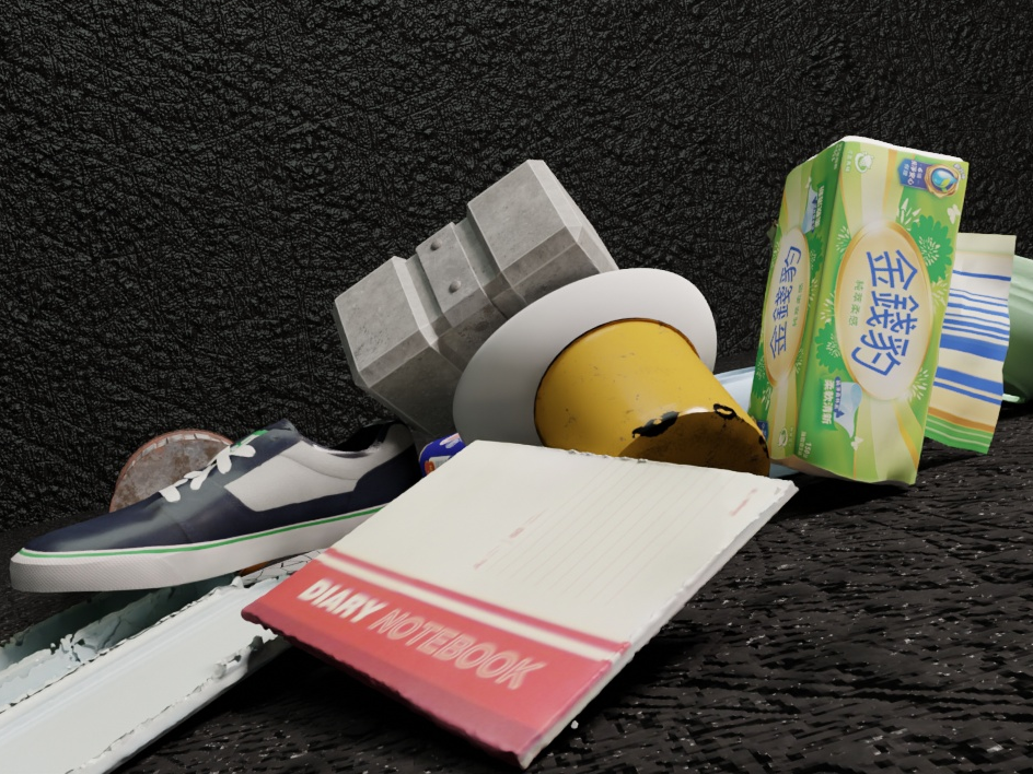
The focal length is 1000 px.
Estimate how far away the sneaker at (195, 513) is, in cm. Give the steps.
Edge pixels: (10, 563), (416, 454)
True span across the line of sight ≈ 24.7 cm
Span in the image = √((416 - 10)² + (563 - 454)²) = 420 px
Depth = focal length × true span / span in the image = 1000 × 24.7 / 420 = 58.8 cm
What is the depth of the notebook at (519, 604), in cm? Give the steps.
Edge pixels: (244, 614), (795, 489)
True span across the line of sight ≈ 23.6 cm
Span in the image = √((795 - 244)² + (614 - 489)²) = 565 px
Depth = focal length × true span / span in the image = 1000 × 23.6 / 565 = 41.8 cm
